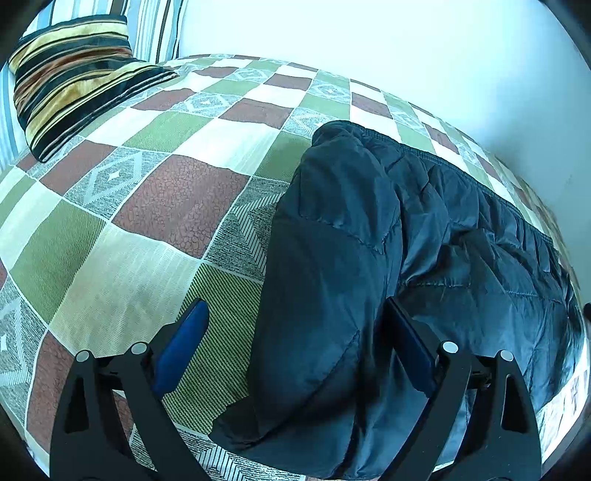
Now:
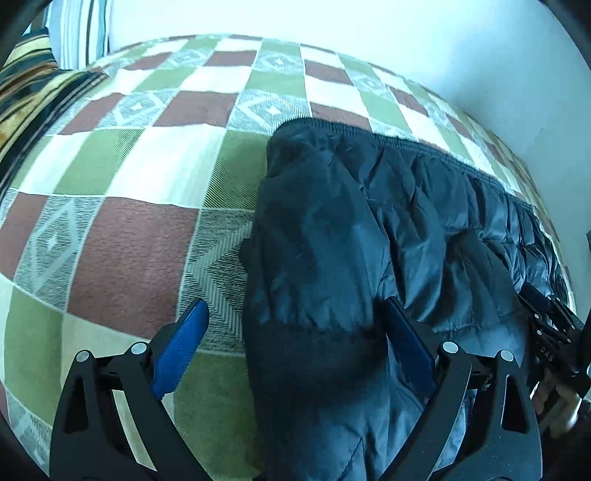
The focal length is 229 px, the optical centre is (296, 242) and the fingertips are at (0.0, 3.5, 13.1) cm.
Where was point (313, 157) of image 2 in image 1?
[347, 137]
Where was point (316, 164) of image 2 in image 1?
[349, 140]
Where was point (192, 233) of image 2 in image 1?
[241, 190]
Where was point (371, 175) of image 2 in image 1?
[390, 166]
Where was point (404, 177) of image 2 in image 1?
[419, 175]
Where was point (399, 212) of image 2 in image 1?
[410, 194]
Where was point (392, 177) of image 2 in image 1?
[409, 172]
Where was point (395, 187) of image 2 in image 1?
[410, 179]
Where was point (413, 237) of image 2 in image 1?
[418, 208]
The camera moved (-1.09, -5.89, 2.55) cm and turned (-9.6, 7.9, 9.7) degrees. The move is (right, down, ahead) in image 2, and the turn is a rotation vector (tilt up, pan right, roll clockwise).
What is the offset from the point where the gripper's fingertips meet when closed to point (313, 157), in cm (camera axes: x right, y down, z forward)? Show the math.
Match in image 1: (347, 137)
Lens distortion: too large to triangulate
Estimated depth ≈ 14.1 cm
Right of the camera ≈ 1.1 cm
Down from the camera ≈ -5.5 cm
Offset = (right, down, depth) - fingertips = (1.1, -5.5, 14.1) - (0.0, 3.5, 13.1) = (1.1, -9.0, 1.0) cm
Between the fingers? no
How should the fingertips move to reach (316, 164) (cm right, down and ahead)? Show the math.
Match in image 1: (349, 140)
Lens distortion: too large to triangulate
Estimated depth ≈ 13.6 cm
Right of the camera ≈ 1.2 cm
Down from the camera ≈ -4.8 cm
Offset = (right, down, depth) - fingertips = (1.2, -4.8, 13.6) - (0.0, 3.5, 13.1) = (1.2, -8.3, 0.5) cm
Between the fingers? no
